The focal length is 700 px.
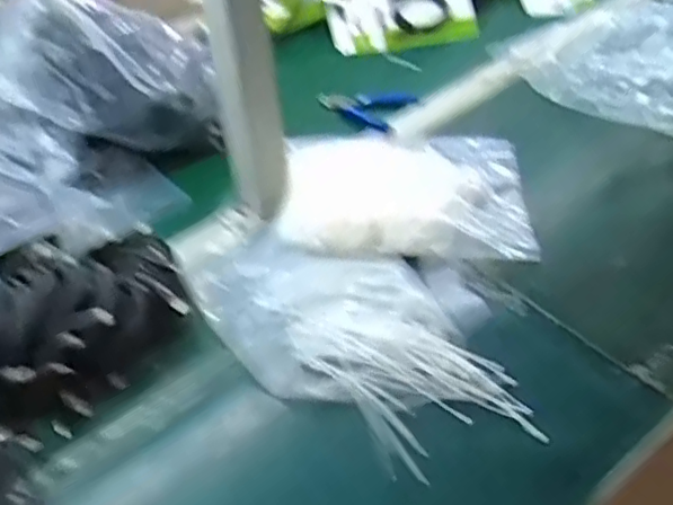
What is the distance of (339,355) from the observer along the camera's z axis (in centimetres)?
58.1

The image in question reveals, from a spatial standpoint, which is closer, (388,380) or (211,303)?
(388,380)

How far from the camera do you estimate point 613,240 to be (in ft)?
2.234

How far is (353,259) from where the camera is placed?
0.655 meters

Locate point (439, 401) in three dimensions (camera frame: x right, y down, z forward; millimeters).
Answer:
(81, 118, 550)

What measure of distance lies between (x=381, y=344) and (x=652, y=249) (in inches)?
10.77

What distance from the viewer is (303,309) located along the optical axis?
24.23 inches

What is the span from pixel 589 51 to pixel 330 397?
567 mm

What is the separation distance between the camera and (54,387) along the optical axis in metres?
0.575

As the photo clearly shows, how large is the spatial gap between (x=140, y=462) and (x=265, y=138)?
308 mm

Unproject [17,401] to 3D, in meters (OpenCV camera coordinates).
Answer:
(-0.261, 0.122, 0.570)

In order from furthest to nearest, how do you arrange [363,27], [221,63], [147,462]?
[363,27] > [221,63] > [147,462]

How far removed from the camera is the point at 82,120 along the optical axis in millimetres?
734

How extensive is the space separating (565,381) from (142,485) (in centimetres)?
33.6

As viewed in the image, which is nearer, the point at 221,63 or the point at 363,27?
the point at 221,63

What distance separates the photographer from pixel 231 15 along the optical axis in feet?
1.904

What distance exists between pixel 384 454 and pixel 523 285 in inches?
8.24

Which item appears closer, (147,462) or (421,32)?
(147,462)

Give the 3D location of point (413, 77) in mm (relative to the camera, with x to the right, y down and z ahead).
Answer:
(103, -235, 935)

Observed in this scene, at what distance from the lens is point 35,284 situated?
57.8cm

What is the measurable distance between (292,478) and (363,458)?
0.055 meters

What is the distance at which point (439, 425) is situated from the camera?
0.539 meters

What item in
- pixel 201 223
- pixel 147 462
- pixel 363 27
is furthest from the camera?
pixel 363 27
